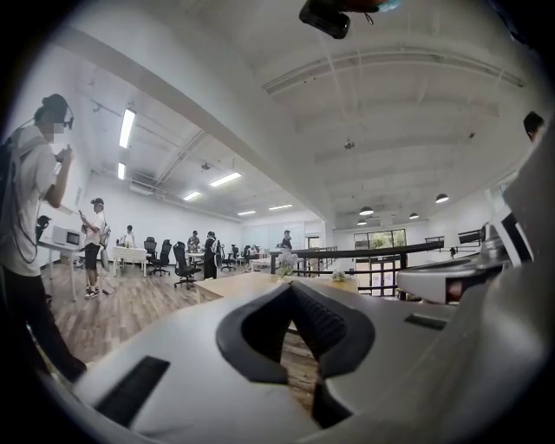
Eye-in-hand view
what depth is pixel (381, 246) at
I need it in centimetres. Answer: 536.4 centimetres
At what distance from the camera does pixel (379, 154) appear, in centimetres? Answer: 292.9 centimetres
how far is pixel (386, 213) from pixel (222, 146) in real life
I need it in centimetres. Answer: 733.5 centimetres
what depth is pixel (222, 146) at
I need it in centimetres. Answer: 276.8 centimetres
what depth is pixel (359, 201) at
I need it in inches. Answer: 228.0 inches
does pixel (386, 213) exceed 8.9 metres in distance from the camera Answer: No
